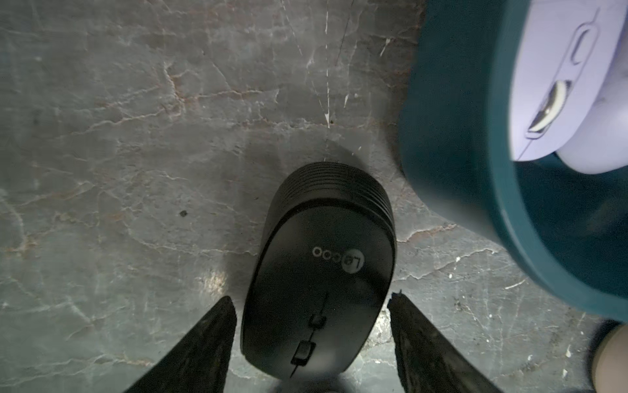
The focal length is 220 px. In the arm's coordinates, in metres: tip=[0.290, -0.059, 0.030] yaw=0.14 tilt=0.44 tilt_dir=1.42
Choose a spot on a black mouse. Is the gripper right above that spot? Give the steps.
Black mouse: pixel (322, 271)
Spot straight below the gripper: (313, 312)
Offset right in the picture ≈ 0.002 m
Offset up in the picture ≈ 0.021 m
Picture right, in the arm's axes = (cos(yaw), sin(yaw)) = (cos(0.14), sin(0.14)) = (0.990, 0.140)
Picture up, in the arm's axes = (-sin(yaw), cos(yaw)) = (-0.140, 0.990)
Move = offset right × picture right + offset up × picture up = 0.002 × (0.990, 0.140) + 0.021 × (-0.140, 0.990) = (-0.001, 0.021) m
Target = tip + move = (0.290, -0.059) + (-0.001, 0.021) = (0.289, -0.038) m
Distance to move = √((-0.001)² + 0.021²) = 0.021 m
Lined up (within 0.02 m)? 0.021 ≥ 0.02, so no
